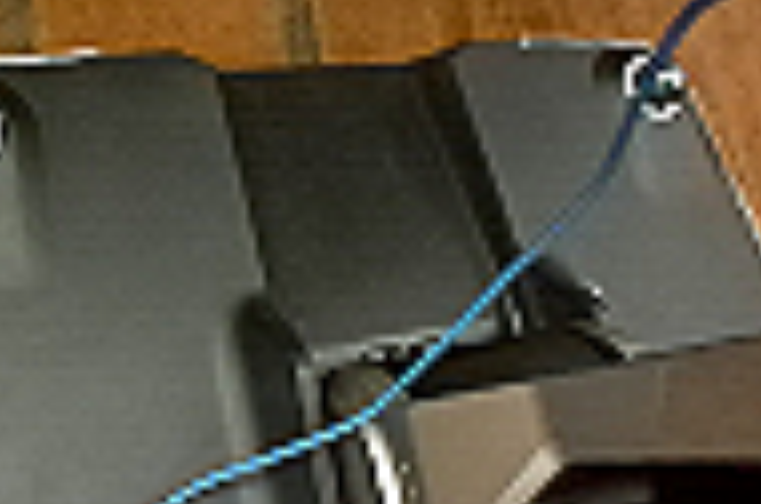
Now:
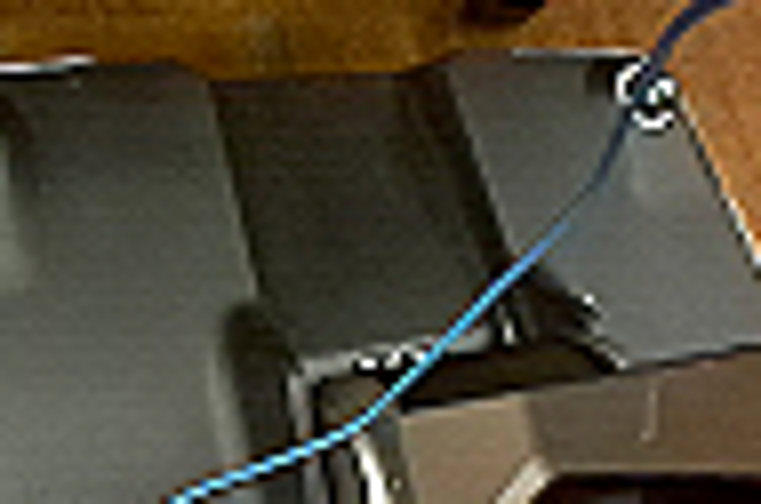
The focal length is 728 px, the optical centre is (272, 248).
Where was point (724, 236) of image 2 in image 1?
on the gripper
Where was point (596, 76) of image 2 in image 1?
on the gripper
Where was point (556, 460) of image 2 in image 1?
on the gripper
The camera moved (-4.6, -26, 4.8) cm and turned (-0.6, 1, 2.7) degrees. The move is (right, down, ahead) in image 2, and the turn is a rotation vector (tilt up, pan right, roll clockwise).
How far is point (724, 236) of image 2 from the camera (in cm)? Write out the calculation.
In image 1: it moves with the camera, so can't triangulate
Depth ≈ 59.1 cm
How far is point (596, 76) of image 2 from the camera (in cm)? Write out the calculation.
In image 1: it moves with the camera, so can't triangulate
Depth ≈ 60.9 cm
